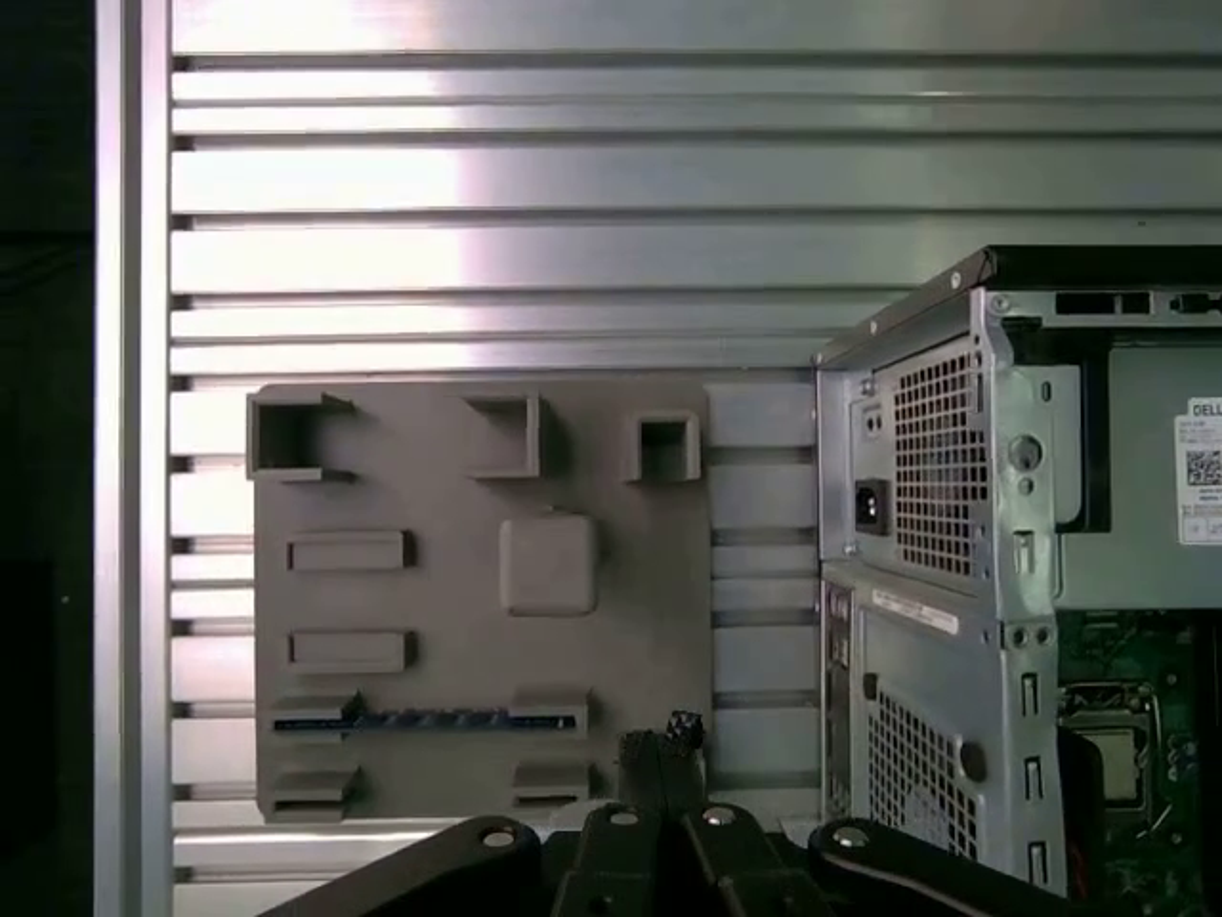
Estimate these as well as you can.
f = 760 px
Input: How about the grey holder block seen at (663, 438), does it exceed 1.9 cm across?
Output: yes
